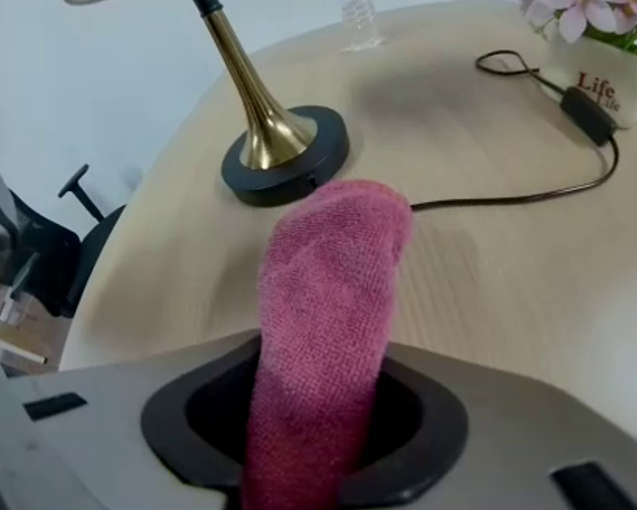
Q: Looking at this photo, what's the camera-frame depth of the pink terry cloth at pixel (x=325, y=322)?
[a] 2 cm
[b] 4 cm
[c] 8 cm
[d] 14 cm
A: c
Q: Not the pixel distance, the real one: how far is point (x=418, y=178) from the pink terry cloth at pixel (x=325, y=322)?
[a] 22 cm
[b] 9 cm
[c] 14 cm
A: c
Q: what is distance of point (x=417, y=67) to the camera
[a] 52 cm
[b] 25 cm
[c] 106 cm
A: b
